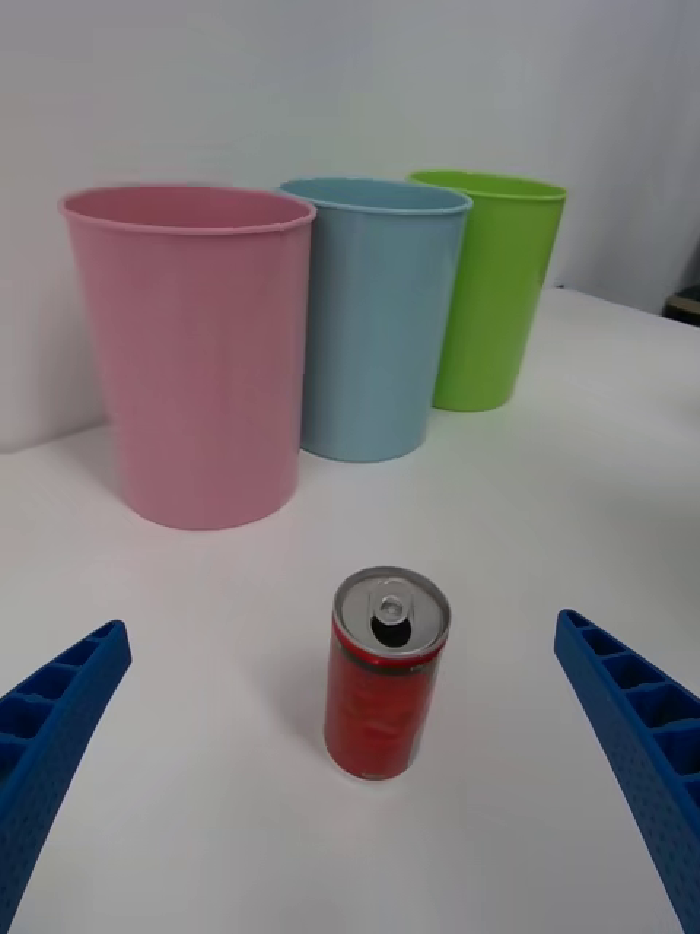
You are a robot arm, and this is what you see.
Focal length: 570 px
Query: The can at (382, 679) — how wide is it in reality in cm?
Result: 4.8 cm.
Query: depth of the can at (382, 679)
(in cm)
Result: 24.2 cm.
